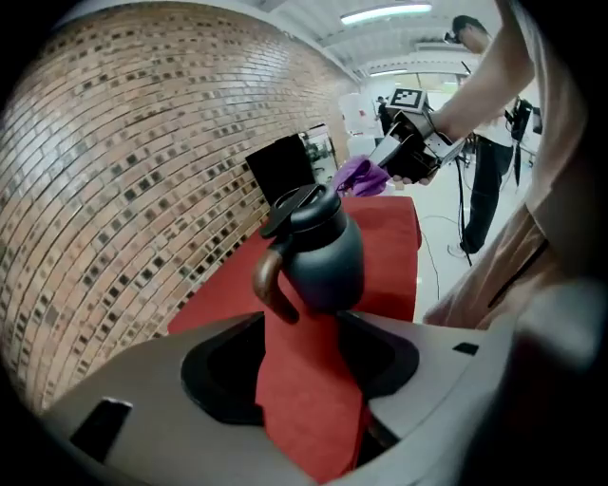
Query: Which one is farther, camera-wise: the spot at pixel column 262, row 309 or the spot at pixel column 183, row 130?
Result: I'd go with the spot at pixel column 183, row 130.
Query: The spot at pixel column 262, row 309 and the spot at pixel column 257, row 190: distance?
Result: Around 0.795 metres.
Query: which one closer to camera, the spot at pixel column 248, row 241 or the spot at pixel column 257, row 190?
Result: It looks like the spot at pixel column 248, row 241 is nearer.
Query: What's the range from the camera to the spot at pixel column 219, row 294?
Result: Its depth is about 0.404 metres.
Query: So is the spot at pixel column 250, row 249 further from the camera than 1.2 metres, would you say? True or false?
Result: false
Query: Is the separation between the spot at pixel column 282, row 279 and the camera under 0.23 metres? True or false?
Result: false
